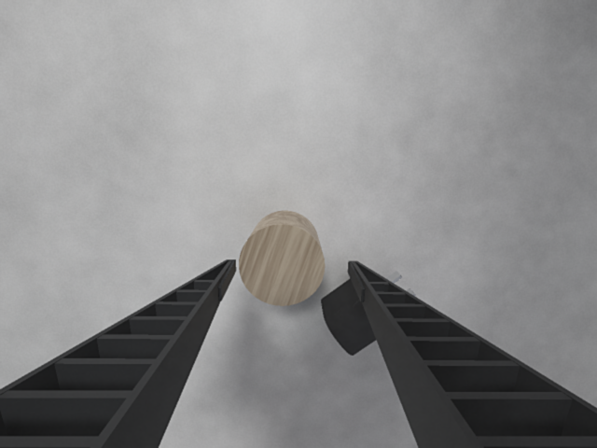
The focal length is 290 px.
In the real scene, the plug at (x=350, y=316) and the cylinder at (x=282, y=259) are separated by 0.045 m, point to point.
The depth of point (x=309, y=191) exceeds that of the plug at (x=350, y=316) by 0.022 m.
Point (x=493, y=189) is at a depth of 0.164 m.
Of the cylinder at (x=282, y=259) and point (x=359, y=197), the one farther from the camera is point (x=359, y=197).
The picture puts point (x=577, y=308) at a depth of 0.180 m.
